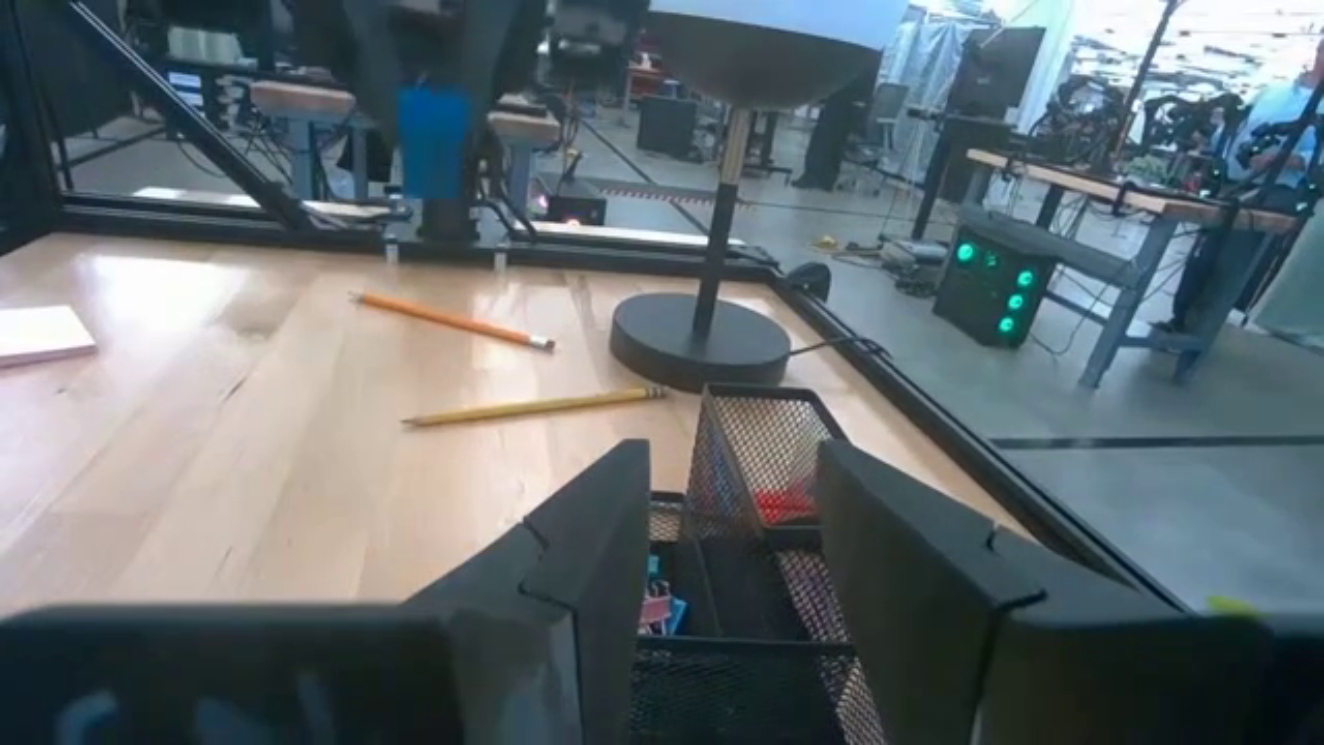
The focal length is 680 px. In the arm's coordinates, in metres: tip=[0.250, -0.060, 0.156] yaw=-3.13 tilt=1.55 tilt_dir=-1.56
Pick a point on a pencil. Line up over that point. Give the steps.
Pencil: pixel (559, 404)
Going straight down, the gripper lands: below the picture
Gap right in the picture ≈ -0.054 m
Gap up in the picture ≈ 0.327 m
Picture right, in the arm's axes = (cos(yaw), sin(yaw)) = (cos(-3.13), sin(-3.13)) = (-1.000, -0.012)
Picture up, in the arm's axes = (-sin(yaw), cos(yaw)) = (0.012, -1.000)
Move = gap right · picture right + gap up · picture up = -0.054 · (-1.000, -0.012) + 0.327 · (0.012, -1.000) = (0.058, -0.326) m
Goal = tip + move = (0.250, -0.060) + (0.058, -0.326) = (0.308, -0.386) m
Distance to move = √(0.058² + (-0.326)²) = 0.331 m
Already lined up (within 0.02 m)? 0.331 ≥ 0.02, so no
